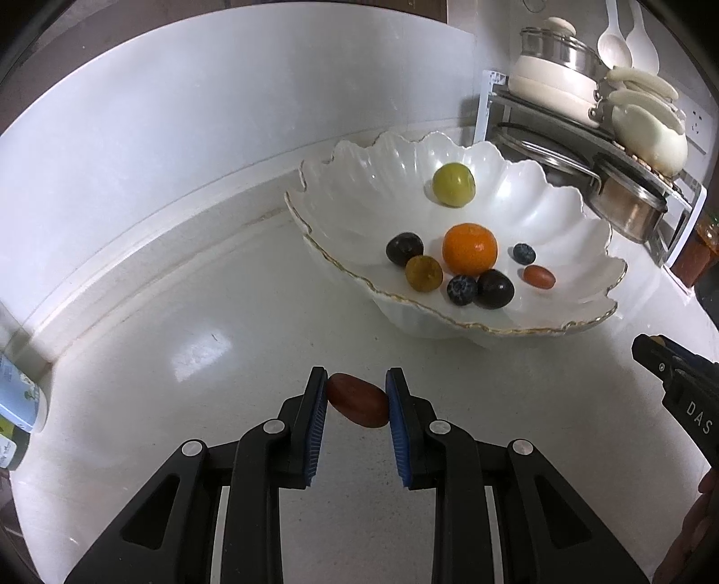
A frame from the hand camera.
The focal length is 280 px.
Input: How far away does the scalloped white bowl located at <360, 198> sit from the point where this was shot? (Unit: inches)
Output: 10.1
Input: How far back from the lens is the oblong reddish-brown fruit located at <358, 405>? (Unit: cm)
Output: 10.8
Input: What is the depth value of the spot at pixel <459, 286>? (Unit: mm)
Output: 181
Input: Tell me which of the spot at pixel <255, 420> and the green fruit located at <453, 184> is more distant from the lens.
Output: green fruit located at <453, 184>
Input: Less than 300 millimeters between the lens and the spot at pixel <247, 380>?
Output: Yes.
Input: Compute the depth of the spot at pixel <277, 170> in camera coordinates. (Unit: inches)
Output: 10.7
